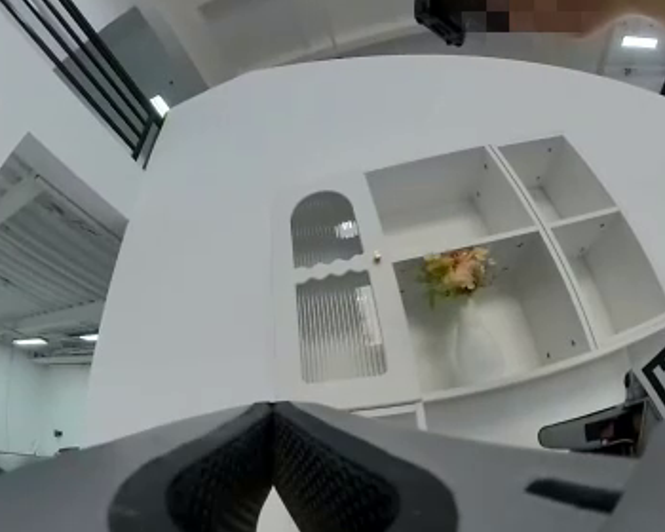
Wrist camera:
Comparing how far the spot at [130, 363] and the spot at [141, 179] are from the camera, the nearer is the spot at [130, 363].
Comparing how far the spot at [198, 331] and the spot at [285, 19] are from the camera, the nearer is the spot at [198, 331].
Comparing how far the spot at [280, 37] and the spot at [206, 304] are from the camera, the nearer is the spot at [206, 304].
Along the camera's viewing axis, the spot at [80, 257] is 1.91 m out.
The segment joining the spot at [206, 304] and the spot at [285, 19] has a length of 4.45 m.
